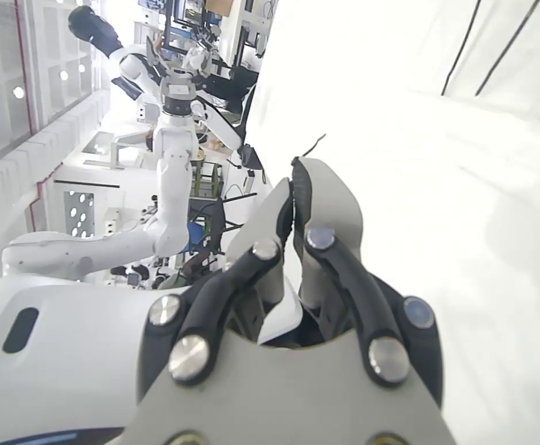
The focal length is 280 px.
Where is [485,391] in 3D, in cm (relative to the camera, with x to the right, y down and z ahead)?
(14.0, 10.7, 16.9)

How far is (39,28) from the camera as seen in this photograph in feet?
14.379

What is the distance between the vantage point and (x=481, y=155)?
16.3cm

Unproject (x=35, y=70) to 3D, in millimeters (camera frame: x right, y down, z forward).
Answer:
(-4067, -2702, 4566)

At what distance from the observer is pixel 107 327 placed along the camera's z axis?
0.453 metres

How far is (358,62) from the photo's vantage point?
0.947 feet

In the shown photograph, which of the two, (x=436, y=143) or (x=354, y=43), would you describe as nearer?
(x=436, y=143)

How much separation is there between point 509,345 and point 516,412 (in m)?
0.036

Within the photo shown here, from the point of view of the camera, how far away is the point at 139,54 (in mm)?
1480

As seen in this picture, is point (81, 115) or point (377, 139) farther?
point (81, 115)

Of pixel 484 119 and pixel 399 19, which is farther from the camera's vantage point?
pixel 399 19

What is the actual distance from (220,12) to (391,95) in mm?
1924

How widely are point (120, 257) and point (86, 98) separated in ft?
21.675

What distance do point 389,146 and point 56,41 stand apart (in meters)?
7.043

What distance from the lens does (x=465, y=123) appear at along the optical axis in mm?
172

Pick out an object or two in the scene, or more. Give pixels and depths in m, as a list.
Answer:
- table [502, 248]: 0.155 m

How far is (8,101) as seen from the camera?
14.559ft

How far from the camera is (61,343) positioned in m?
0.430
